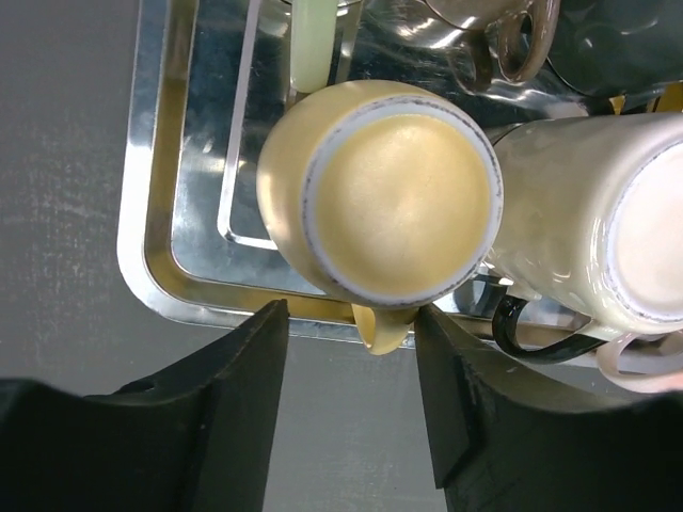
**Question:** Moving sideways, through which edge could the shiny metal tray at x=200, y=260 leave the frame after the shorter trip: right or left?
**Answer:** Left

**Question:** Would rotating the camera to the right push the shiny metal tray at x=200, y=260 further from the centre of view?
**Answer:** Yes

